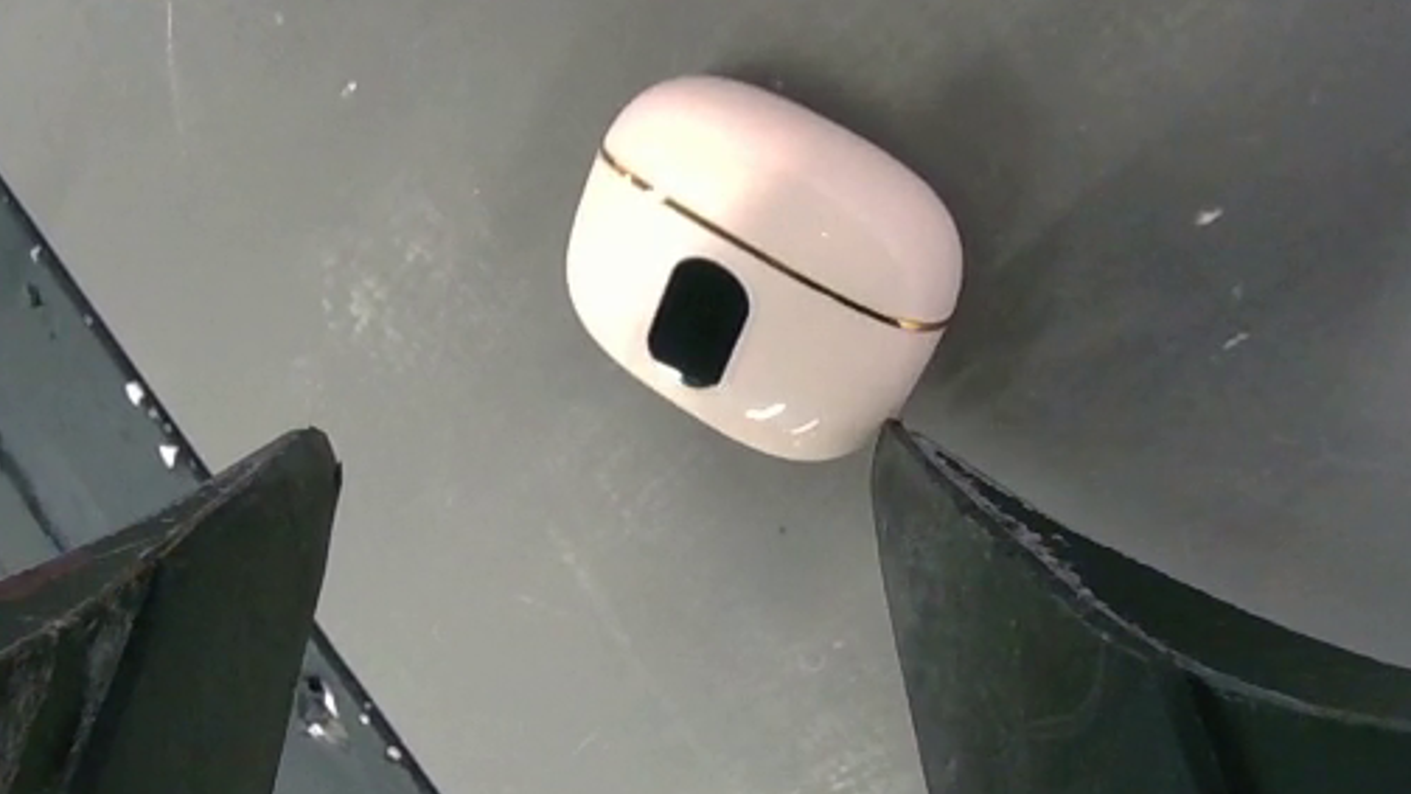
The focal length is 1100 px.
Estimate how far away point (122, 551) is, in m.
0.099
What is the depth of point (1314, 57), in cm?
12.3
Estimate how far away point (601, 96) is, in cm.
17.3
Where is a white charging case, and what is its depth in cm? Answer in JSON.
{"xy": [764, 265], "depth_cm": 13.9}
